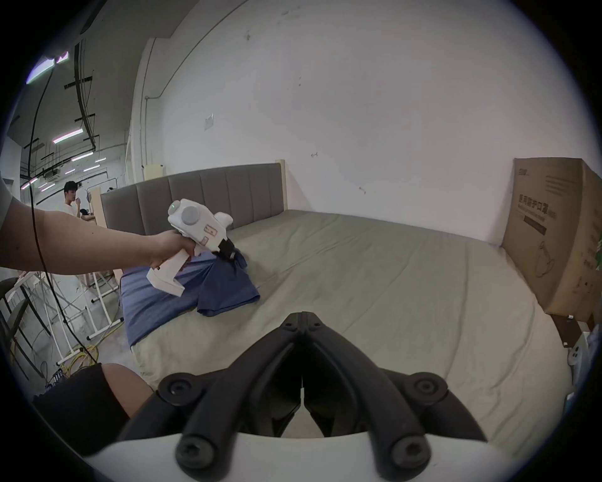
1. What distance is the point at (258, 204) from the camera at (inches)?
43.6 inches
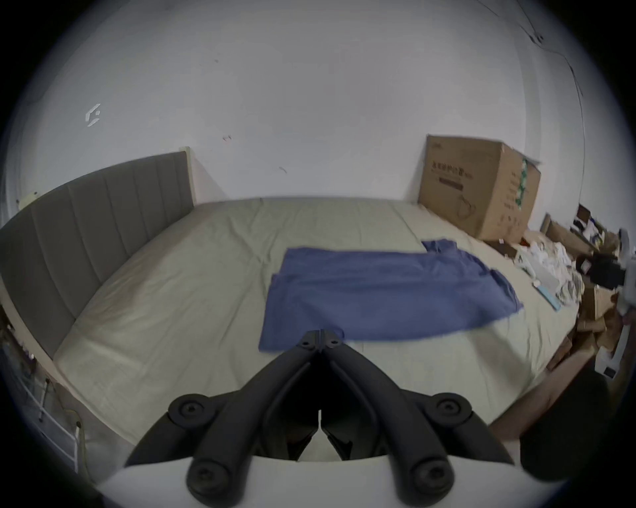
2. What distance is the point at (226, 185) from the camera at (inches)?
38.8 inches
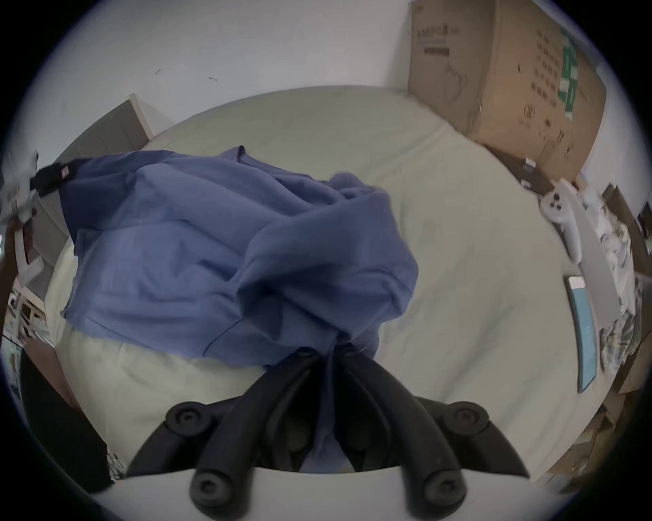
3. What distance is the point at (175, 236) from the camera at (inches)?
6.5 inches
